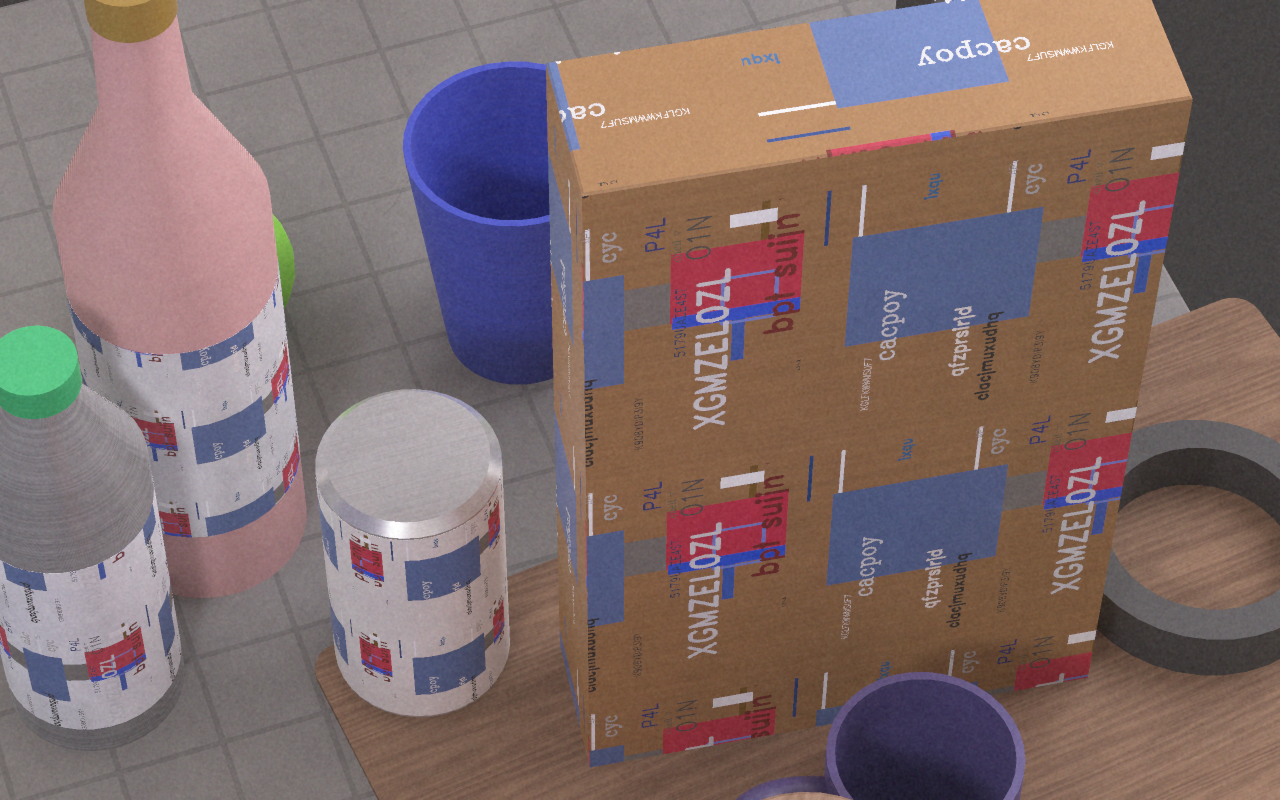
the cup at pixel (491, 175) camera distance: 1.46 meters.
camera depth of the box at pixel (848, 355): 1.19 meters.
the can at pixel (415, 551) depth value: 1.28 meters.
